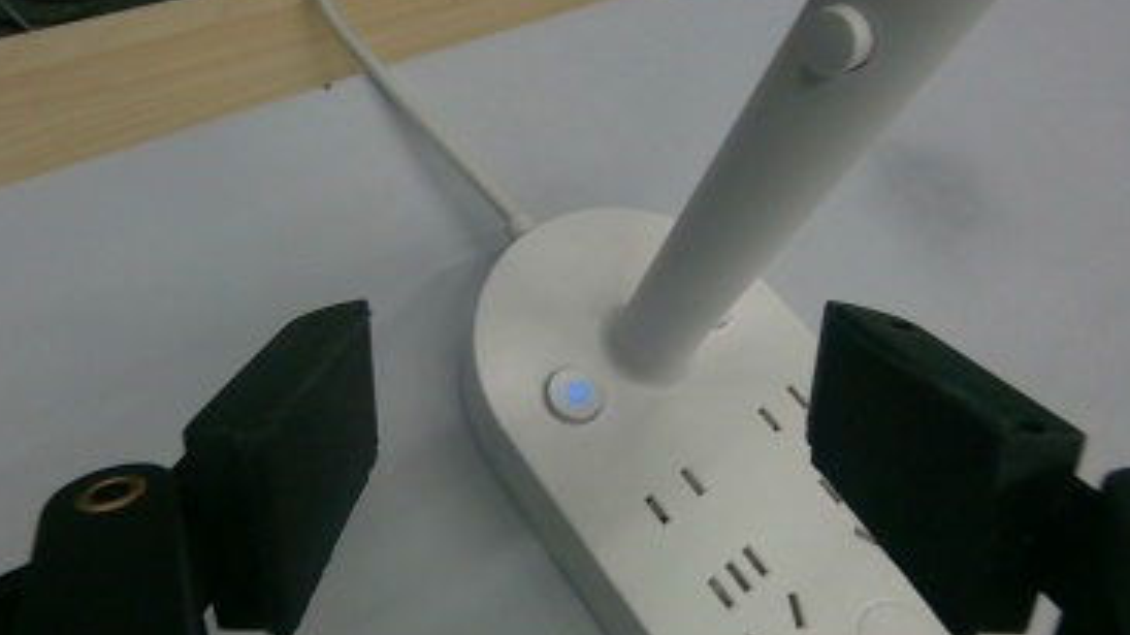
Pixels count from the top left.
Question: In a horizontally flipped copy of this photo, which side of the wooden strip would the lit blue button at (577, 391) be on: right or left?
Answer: left

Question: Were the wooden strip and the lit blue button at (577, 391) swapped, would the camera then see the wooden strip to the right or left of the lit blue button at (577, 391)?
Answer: right

